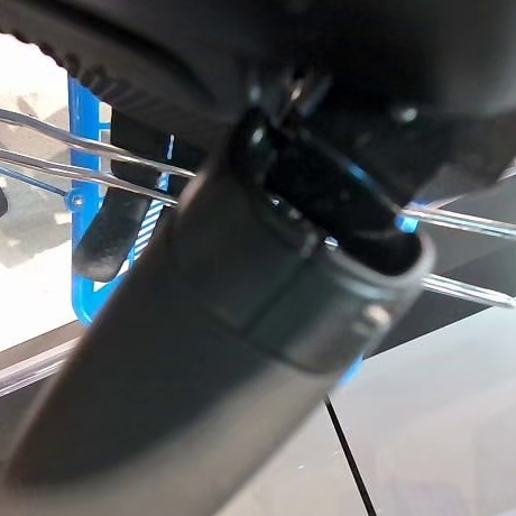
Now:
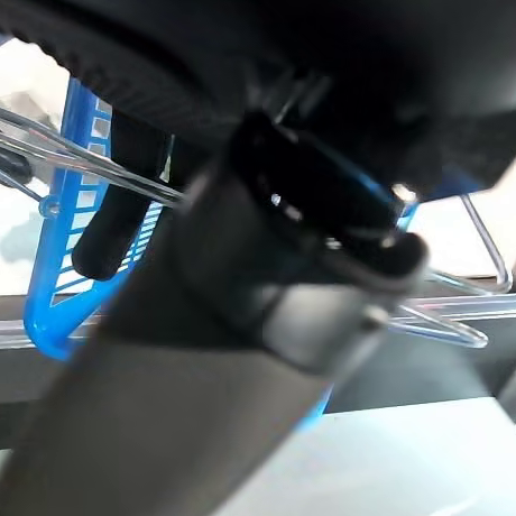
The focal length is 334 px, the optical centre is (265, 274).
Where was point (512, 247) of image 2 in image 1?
out of view
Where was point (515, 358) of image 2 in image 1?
out of view
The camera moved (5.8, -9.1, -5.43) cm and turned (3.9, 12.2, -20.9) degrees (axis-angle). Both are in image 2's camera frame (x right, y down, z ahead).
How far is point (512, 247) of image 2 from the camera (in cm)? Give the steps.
Same point in image 1: out of view, so can't triangulate
Estimated depth ≈ 72.0 cm
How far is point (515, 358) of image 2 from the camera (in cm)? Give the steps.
Same point in image 1: out of view, so can't triangulate
Estimated depth ≈ 75.0 cm
